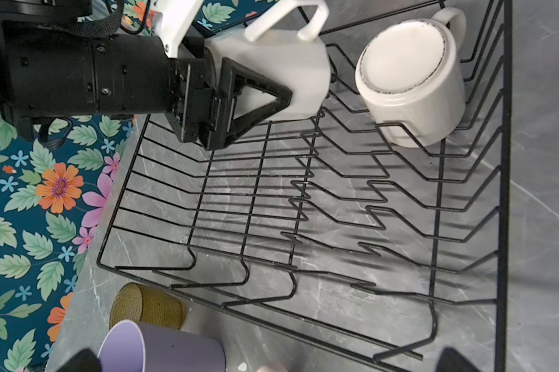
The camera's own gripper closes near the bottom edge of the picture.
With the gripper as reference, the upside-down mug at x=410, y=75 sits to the right.
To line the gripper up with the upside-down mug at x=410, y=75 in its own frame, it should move 12.3 cm right and 3.3 cm up.
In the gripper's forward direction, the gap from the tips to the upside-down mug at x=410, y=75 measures 21.9 cm.
